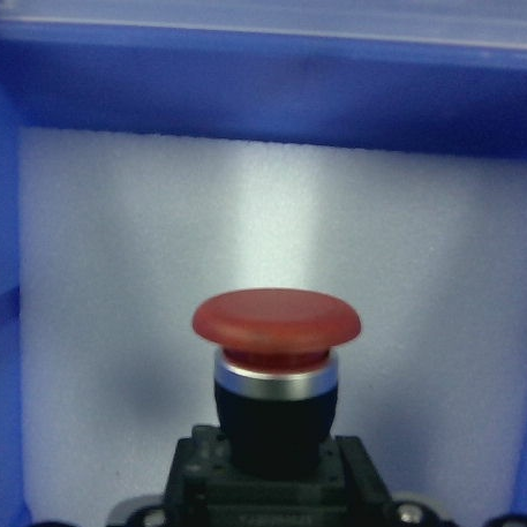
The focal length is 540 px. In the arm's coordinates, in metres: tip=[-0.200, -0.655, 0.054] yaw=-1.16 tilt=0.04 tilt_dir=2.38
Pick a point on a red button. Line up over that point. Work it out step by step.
Red button: pixel (268, 328)
Spot straight below the gripper: (267, 469)
Error right in the image ≈ 0.001 m
Error up in the image ≈ 0.049 m
Image right, in the arm's axes = (cos(yaw), sin(yaw)) = (cos(-1.16), sin(-1.16)) = (0.399, -0.917)
Image up, in the arm's axes = (-sin(yaw), cos(yaw)) = (0.917, 0.399)
Move = error right × image right + error up × image up = 0.001 × (0.399, -0.917) + 0.049 × (0.917, 0.399) = (0.045, 0.019) m
Target = tip + move = (-0.200, -0.655) + (0.045, 0.019) = (-0.155, -0.636) m
Length of the move = √(0.045² + 0.019²) = 0.049 m
Already lined up (within 0.02 m)? 0.049 ≥ 0.02, so no
